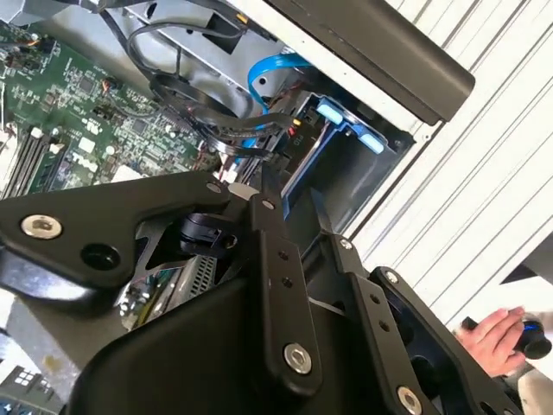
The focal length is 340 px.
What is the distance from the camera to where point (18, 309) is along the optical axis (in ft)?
0.209

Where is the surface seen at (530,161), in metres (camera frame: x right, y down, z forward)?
(0.286, -0.050, 0.379)

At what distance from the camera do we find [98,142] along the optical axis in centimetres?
34.3

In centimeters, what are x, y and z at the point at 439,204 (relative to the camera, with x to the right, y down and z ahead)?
(19.1, -0.2, 39.7)

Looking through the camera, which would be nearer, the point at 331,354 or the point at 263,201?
the point at 331,354

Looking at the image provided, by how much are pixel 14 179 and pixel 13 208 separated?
1.158 ft

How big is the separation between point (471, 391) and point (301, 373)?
47 mm

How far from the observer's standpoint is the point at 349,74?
187 mm

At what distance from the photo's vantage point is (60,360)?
6.1cm

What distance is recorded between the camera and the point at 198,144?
0.345 meters

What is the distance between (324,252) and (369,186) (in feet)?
0.404

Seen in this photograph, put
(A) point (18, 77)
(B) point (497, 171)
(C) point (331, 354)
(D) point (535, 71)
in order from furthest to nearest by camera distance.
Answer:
(B) point (497, 171) > (D) point (535, 71) > (A) point (18, 77) > (C) point (331, 354)

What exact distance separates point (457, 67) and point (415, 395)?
0.186 meters

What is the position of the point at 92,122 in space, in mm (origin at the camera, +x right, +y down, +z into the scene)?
(-180, -83, 336)

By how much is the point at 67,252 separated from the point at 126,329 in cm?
1.9

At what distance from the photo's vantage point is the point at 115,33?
311 millimetres

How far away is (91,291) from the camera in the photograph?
0.207 feet

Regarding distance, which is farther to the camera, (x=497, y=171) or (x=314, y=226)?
(x=497, y=171)

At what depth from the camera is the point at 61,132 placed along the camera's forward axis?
13.32 inches

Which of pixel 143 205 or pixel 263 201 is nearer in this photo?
pixel 143 205

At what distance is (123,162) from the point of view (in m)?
0.350

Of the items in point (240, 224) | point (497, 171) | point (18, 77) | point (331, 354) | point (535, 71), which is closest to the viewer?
point (331, 354)

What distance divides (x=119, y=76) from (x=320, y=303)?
326 mm
